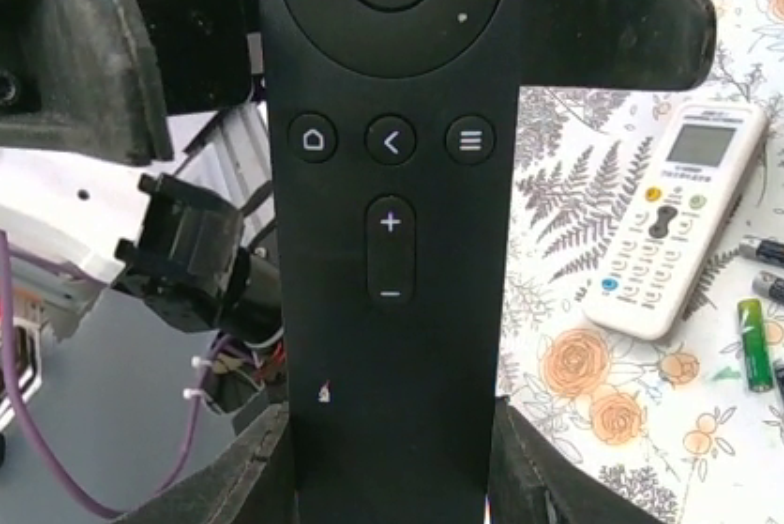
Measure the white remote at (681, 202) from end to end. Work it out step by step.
Actual size ≈ 13.1 cm
Endpoints: (619, 331), (731, 101)
Size in the image = √((731 − 619)² + (331 − 101)²) = 256 px
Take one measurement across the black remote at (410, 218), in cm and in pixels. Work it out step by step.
Actual size ≈ 3.6 cm
Endpoints: (278, 218), (507, 218)
Size in the image = 507 − 278 = 229 px
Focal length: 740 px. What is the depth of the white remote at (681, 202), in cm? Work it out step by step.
Depth = focal length × actual size ÷ size in the image = 740 × 13.1 ÷ 256 = 37.9 cm
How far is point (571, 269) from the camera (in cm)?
42.3
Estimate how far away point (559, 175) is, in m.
0.456
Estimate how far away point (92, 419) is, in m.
0.710
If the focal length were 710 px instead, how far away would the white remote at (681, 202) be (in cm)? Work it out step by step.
Depth = focal length × actual size ÷ size in the image = 710 × 13.1 ÷ 256 = 36.3 cm
